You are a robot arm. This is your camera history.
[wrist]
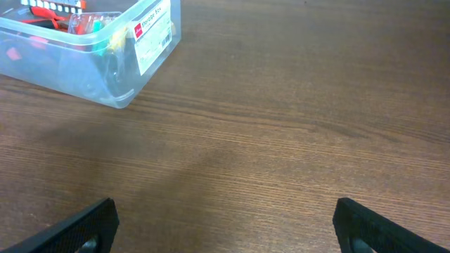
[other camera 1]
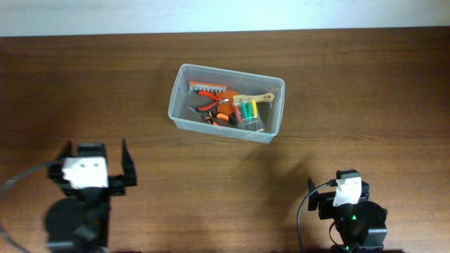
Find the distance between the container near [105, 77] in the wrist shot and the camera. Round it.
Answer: 22 centimetres.
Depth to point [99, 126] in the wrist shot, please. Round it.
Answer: 25 centimetres.
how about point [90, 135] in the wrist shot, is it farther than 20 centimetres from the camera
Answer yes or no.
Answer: Yes.
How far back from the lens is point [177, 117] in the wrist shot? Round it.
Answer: 26 centimetres.
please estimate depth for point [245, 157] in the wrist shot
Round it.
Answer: 24 centimetres.
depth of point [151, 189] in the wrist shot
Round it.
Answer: 21 centimetres.
